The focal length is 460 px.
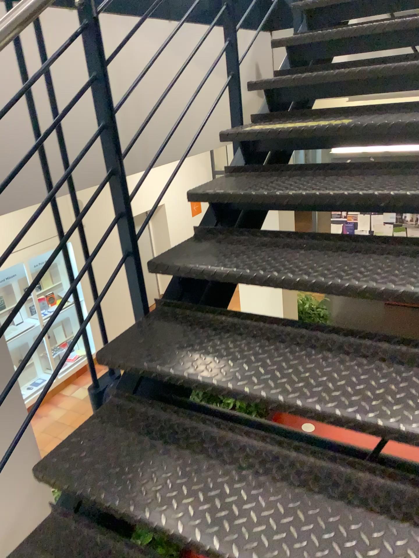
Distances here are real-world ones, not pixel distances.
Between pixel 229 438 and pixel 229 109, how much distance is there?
1.51m

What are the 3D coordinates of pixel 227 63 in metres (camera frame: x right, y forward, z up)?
(0.08, 2.09, 0.95)

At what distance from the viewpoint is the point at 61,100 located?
236 cm

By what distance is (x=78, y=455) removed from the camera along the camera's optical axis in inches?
47.8

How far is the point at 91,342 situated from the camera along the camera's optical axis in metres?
1.51

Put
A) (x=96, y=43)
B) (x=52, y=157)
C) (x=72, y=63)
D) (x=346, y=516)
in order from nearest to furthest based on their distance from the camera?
(x=346, y=516) < (x=96, y=43) < (x=52, y=157) < (x=72, y=63)

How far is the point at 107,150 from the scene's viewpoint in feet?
4.70

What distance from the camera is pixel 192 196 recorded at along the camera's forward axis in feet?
5.45

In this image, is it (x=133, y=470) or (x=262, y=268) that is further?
(x=262, y=268)

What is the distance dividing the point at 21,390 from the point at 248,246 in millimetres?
1219

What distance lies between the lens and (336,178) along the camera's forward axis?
1580mm

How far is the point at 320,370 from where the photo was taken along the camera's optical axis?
1150 millimetres

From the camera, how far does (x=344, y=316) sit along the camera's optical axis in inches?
51.3

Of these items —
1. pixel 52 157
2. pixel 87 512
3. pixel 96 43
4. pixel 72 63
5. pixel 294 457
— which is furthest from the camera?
pixel 72 63

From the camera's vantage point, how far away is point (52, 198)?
127cm

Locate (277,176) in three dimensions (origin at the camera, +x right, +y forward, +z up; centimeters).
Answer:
(25, 168, 35)

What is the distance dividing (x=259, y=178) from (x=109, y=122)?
576mm

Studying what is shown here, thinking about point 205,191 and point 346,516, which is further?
point 205,191

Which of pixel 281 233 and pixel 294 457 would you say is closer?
pixel 294 457

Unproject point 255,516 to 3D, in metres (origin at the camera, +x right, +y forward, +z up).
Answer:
(0.10, 0.98, -0.52)

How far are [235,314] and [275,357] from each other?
29 cm

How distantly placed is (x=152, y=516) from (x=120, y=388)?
1.65 ft

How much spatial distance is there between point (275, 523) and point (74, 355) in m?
0.99
